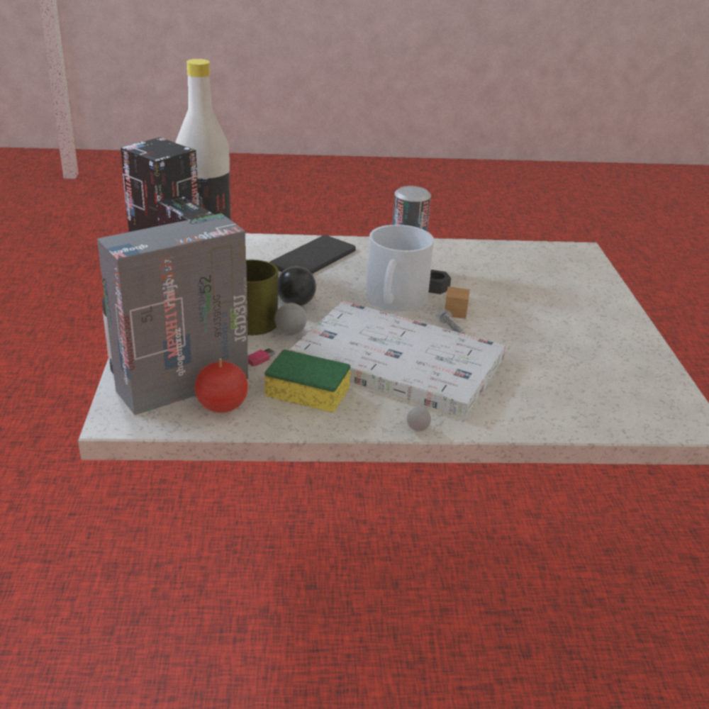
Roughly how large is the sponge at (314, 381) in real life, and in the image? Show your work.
Actual size ~ 10.1 cm
Edges: (265, 370), (348, 389)
Size in the image = sqrt((348 - 265)**2 + (389 - 370)**2) = 85 px
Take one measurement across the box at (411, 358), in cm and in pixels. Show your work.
Actual size ~ 24.0 cm
Edges: (312, 328), (488, 382)
Size in the image = sqrt((488 - 312)**2 + (382 - 328)**2) = 184 px
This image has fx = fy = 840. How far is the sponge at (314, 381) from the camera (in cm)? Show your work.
Depth = focal length * actual size / size in the image = 840 * 10.1 / 85 = 99.8 cm
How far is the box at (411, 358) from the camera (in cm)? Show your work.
Depth = focal length * actual size / size in the image = 840 * 24.0 / 184 = 109.6 cm
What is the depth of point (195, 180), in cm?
112.1
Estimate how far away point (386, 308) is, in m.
1.203
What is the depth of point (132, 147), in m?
1.098
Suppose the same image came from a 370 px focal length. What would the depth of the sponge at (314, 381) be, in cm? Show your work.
Depth = focal length * actual size / size in the image = 370 * 10.1 / 85 = 44.0 cm
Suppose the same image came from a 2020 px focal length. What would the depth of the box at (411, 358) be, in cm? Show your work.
Depth = focal length * actual size / size in the image = 2020 * 24.0 / 184 = 263.5 cm
